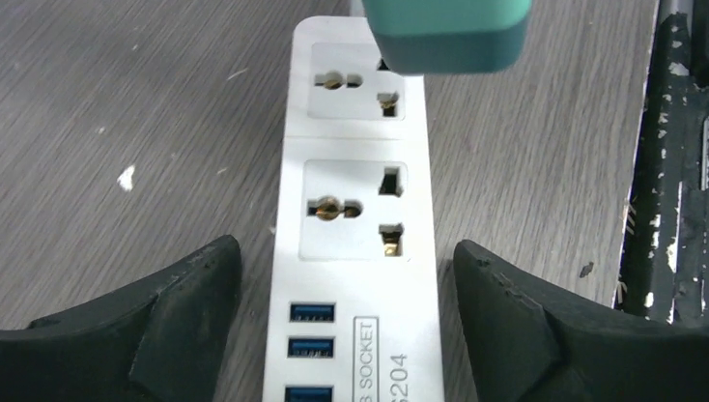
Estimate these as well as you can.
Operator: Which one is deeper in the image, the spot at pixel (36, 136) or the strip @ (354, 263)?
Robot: the spot at pixel (36, 136)
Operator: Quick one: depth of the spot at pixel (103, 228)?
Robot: 15.6cm
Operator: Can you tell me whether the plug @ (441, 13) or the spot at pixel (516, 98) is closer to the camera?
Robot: the plug @ (441, 13)
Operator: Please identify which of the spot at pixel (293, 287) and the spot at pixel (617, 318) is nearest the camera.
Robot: the spot at pixel (617, 318)
